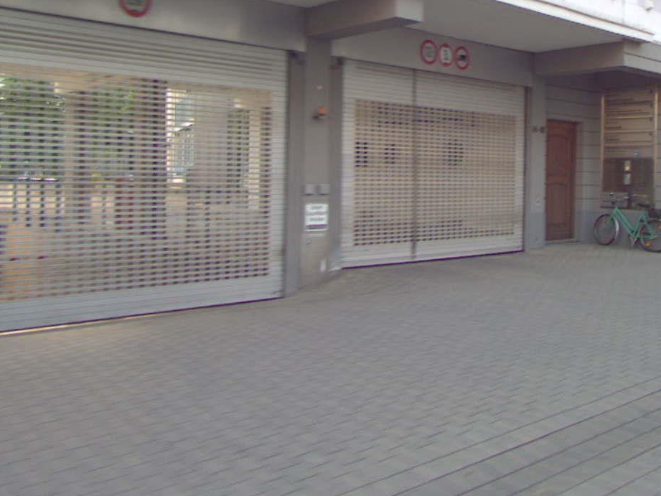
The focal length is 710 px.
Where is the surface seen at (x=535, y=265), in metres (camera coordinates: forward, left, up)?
(11.20, -3.21, -0.25)

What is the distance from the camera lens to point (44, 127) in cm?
780

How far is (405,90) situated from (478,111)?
3594 millimetres

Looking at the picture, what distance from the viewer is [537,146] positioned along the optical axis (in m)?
13.5

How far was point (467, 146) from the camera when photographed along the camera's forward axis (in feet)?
40.3

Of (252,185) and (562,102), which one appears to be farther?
(562,102)

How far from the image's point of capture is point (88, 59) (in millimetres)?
8037

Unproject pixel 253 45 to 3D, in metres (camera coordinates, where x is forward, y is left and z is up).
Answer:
(9.41, 1.03, 2.62)

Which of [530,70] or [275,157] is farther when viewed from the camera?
[530,70]

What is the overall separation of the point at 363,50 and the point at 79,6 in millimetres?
4274

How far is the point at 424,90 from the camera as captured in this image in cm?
1150

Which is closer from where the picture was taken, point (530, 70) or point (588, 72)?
point (530, 70)

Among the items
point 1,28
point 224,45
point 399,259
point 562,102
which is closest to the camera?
point 1,28

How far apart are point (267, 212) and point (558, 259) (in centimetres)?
529

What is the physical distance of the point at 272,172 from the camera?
9.73m

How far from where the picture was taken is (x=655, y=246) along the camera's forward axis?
1404 centimetres

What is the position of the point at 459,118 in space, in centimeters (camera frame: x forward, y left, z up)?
(1210, -223, 215)

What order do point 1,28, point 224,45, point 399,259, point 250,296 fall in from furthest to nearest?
point 399,259
point 250,296
point 224,45
point 1,28

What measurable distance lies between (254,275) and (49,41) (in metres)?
3.85

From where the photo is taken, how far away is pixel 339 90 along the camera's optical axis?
10.3m

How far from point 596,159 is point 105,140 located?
35.4 feet

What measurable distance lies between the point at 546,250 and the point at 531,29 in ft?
12.9

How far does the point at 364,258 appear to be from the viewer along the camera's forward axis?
10.9 meters
